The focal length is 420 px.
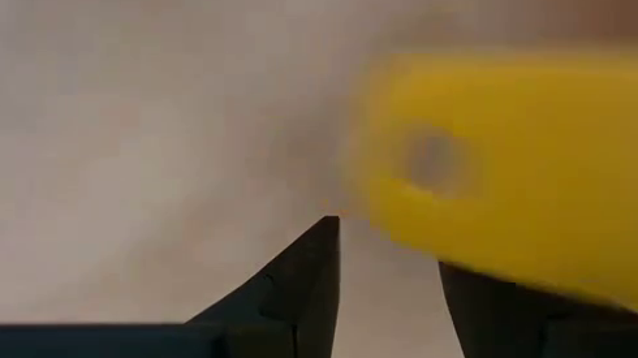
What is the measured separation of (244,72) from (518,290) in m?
0.083

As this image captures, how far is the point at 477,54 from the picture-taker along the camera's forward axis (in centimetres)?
10.2

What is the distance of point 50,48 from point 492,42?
0.117 metres

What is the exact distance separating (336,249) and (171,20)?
7.3 centimetres

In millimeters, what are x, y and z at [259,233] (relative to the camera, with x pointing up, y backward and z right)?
(-16, -125, -17)

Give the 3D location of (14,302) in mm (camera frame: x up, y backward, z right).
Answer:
(-40, -146, -99)

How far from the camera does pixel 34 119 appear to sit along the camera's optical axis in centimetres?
12.5

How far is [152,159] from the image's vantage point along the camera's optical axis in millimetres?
123

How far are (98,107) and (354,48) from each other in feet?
0.240

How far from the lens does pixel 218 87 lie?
0.114 metres

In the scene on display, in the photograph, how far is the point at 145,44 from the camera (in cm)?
11.4

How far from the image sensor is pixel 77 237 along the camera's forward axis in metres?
0.135

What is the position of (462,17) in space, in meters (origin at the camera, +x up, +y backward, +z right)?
(0.040, -0.100, 0.035)

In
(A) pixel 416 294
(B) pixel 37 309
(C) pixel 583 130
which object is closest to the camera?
(C) pixel 583 130

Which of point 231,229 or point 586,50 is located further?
point 231,229

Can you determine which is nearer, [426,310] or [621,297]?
[621,297]

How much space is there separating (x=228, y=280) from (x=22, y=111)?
0.076m

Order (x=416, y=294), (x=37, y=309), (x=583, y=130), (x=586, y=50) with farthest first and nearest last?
(x=37, y=309) > (x=416, y=294) > (x=586, y=50) > (x=583, y=130)

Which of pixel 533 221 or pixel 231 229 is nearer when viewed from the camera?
pixel 533 221

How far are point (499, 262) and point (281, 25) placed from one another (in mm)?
77

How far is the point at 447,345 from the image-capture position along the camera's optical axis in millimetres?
127

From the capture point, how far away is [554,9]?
0.096 meters

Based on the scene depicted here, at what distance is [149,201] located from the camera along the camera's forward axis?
0.419 feet
